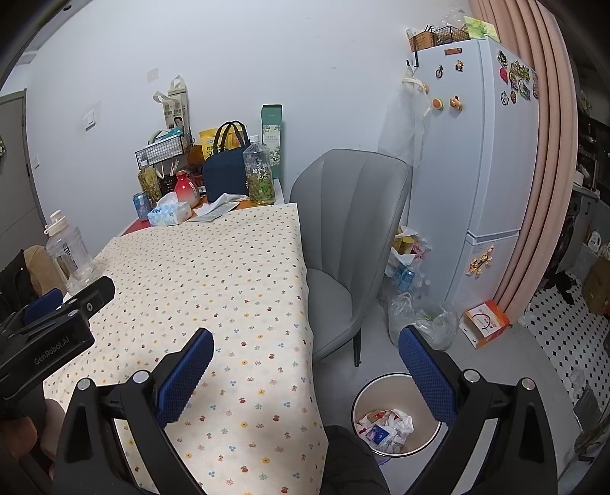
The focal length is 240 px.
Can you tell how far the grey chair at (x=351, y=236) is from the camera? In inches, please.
roughly 30.1 inches
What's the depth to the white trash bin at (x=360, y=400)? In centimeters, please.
roughly 53.5 centimeters
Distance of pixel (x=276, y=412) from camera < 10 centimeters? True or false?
false
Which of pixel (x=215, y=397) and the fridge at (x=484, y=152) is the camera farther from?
the fridge at (x=484, y=152)
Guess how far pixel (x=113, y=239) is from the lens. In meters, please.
roughly 0.656 meters
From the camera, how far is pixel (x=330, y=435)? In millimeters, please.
roughly 350 millimeters
